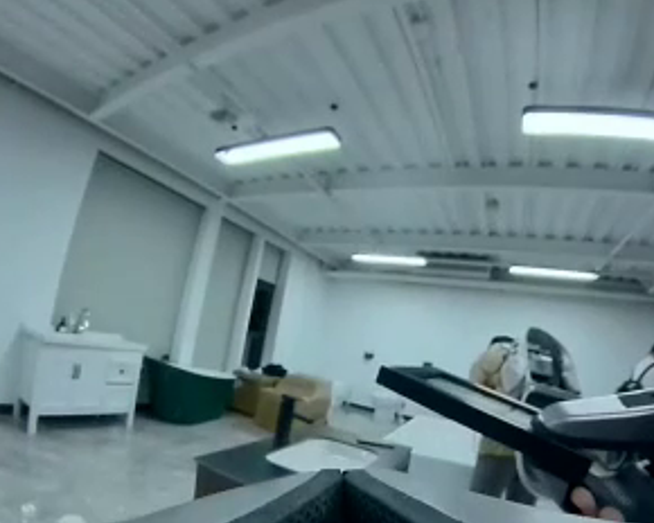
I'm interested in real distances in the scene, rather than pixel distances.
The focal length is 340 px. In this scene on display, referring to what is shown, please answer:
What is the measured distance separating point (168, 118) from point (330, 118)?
156.5 cm

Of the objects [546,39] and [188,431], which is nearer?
[546,39]

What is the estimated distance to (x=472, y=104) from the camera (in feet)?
7.412

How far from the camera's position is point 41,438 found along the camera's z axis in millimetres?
1931

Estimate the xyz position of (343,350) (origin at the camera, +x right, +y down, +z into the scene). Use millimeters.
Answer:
(287, 1506, 5600)

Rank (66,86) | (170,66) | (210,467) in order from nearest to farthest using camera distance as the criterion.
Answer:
(210,467) < (170,66) < (66,86)

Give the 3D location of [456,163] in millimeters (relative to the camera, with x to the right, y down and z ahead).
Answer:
(1197, -931, 3038)

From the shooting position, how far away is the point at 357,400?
5.356 metres

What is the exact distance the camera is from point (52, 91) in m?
2.334

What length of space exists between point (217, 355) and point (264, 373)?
0.731 metres

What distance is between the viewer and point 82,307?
2917 millimetres

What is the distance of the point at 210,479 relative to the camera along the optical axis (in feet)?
2.678

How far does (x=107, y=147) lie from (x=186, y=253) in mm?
1571

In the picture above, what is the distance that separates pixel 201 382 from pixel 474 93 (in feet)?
11.783

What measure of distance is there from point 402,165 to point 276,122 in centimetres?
126.7

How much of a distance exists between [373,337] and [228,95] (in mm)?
4243

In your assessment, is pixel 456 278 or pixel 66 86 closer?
pixel 66 86

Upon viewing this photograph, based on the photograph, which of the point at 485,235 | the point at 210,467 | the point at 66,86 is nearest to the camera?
the point at 210,467

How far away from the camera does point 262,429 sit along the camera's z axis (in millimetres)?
3634

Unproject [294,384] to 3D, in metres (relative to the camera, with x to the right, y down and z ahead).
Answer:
(-0.425, 1.577, 4.166)

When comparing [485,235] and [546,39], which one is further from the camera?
[485,235]

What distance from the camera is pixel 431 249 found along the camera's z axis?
15.333 feet

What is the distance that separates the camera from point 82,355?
2408mm
